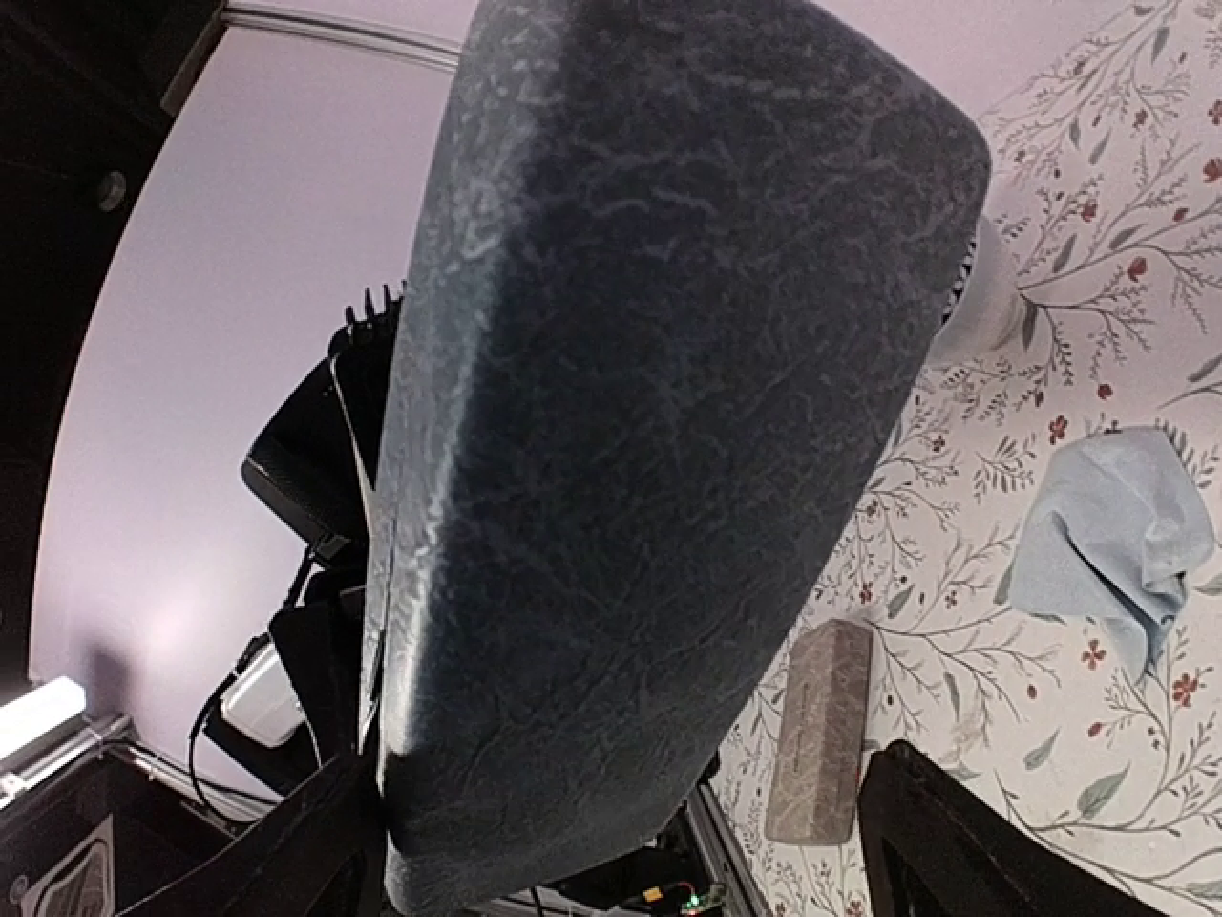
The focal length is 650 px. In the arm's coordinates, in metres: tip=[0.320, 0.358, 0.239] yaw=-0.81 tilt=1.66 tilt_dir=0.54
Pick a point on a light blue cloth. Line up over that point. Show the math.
Light blue cloth: at (1117, 530)
Where the gripper would land: (623, 788)
Gap right in the image ≈ 0.069 m
Gap up in the image ≈ 0.145 m
Image right, in the arm's axes = (cos(yaw), sin(yaw)) = (cos(-0.81), sin(-0.81)) = (0.689, -0.724)
Image up, in the arm's axes = (-sin(yaw), cos(yaw)) = (0.724, 0.689)
Move = gap right × image right + gap up × image up = 0.069 × (0.689, -0.724) + 0.145 × (0.724, 0.689) = (0.153, 0.050) m
Goal = tip + move = (0.320, 0.358) + (0.153, 0.050) = (0.473, 0.408) m
Distance to move = √(0.153² + 0.050²) = 0.161 m
Lined up already (within 0.02 m)? 0.161 ≥ 0.02, so no
